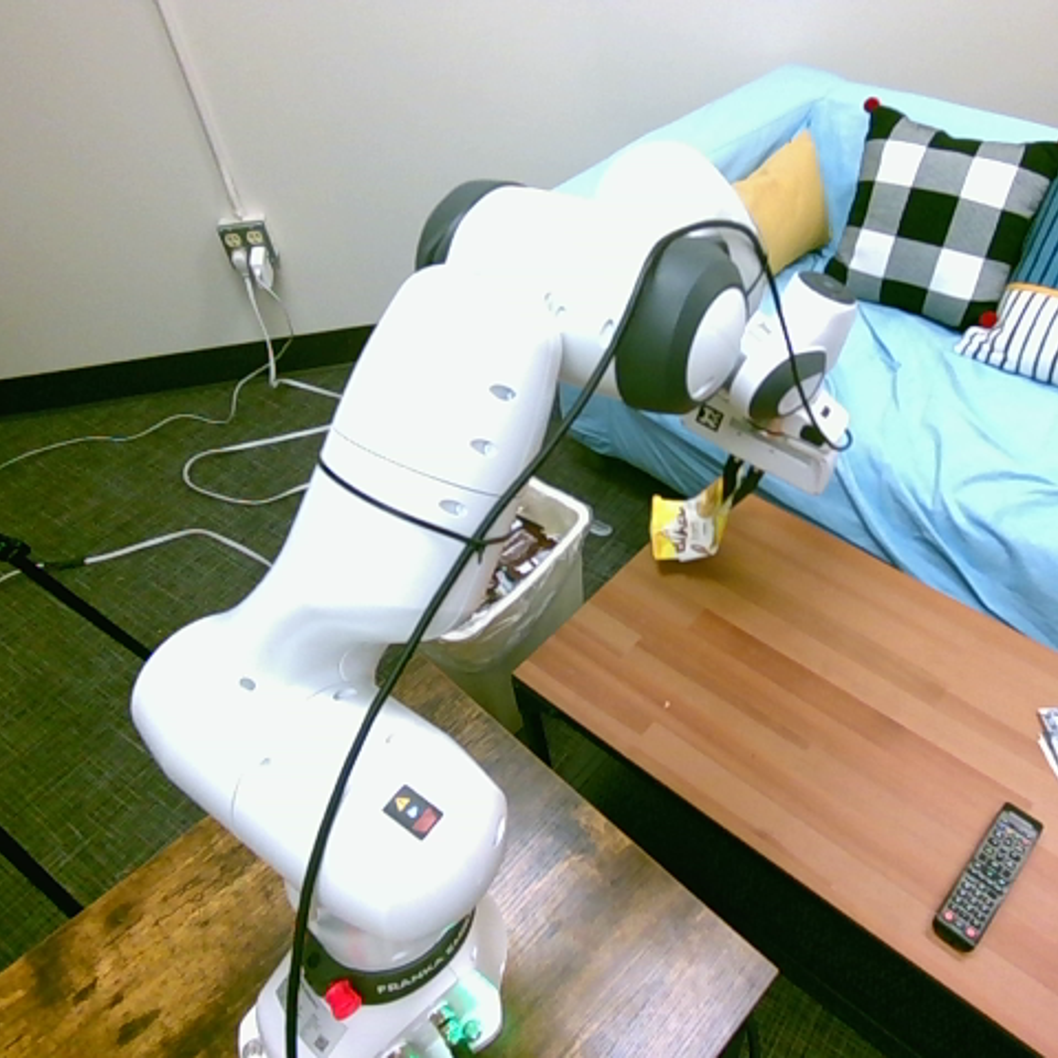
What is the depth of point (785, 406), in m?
0.88
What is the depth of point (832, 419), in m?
0.99
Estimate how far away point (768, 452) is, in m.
1.04
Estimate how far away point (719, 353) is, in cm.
48.1
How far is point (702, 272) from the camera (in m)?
0.48
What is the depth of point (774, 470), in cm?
105.2
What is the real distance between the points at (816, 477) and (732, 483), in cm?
12.2
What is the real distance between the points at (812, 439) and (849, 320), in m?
0.14
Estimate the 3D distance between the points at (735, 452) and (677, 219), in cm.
53.7
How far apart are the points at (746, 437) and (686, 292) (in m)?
0.58
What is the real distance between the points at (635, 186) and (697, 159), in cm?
4.4
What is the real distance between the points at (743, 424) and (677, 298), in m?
0.58
